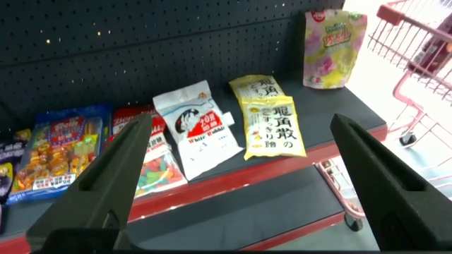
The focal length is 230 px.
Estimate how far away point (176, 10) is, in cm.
51.1
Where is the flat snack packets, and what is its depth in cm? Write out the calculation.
Pixel: (268, 123)
Edges: (244, 129), (297, 126)
Size in the image = √((297 − 244)² + (129 − 126)²) = 53 px
Real size ≈ 12.4 cm
Distance from the camera = focal length × real size ÷ size in the image = 230 × 12.4 ÷ 53 = 53.8 cm
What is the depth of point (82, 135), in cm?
51.5
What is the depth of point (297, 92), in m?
0.665
